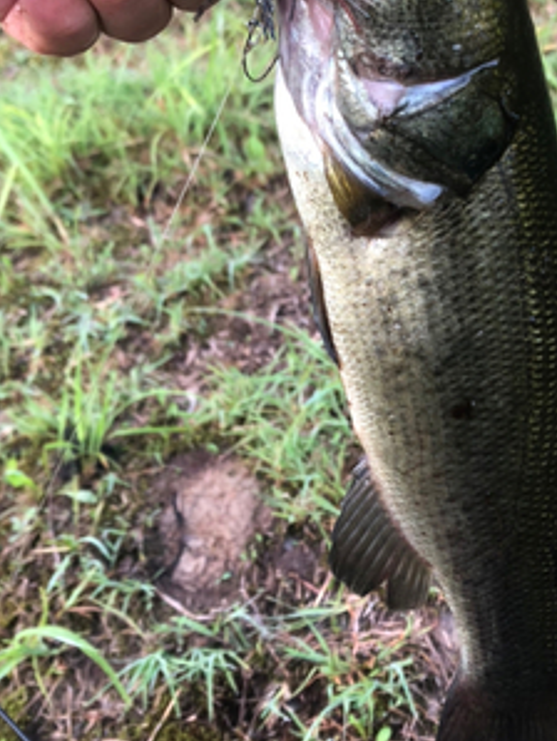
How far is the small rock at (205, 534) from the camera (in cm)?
47.4
